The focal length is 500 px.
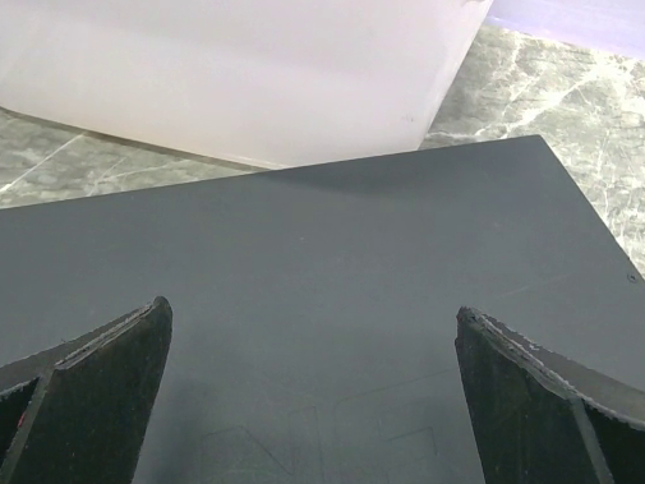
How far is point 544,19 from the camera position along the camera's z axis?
431 millimetres

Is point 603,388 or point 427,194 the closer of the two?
point 603,388

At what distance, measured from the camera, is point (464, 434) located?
0.185 metres

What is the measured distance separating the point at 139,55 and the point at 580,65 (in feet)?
1.179

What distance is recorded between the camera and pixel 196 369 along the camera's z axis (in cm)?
19.0

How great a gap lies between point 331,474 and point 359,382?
3.6 cm

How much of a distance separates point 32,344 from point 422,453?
15.2cm

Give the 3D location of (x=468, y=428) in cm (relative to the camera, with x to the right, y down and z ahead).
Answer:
(5.5, 7.1, 18.7)

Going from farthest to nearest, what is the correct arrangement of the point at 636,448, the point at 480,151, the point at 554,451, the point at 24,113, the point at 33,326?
1. the point at 24,113
2. the point at 480,151
3. the point at 33,326
4. the point at 554,451
5. the point at 636,448

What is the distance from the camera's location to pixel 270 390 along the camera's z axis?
188 millimetres

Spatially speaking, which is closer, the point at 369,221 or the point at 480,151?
the point at 369,221

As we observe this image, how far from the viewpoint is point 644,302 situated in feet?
0.752

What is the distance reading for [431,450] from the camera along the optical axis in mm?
180

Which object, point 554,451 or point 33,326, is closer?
point 554,451

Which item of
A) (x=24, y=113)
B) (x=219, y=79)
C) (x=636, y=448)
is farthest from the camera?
(x=24, y=113)

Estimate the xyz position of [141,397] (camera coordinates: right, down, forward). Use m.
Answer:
(-0.046, 0.040, 0.127)

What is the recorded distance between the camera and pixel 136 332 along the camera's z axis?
124 millimetres

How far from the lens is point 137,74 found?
255 mm

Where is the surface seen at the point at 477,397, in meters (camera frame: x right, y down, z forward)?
(0.040, 0.040, 0.127)

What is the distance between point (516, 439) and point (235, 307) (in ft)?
0.434

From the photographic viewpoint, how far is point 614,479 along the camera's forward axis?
2.57 inches

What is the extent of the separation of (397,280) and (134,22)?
165 mm

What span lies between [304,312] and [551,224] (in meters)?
0.136
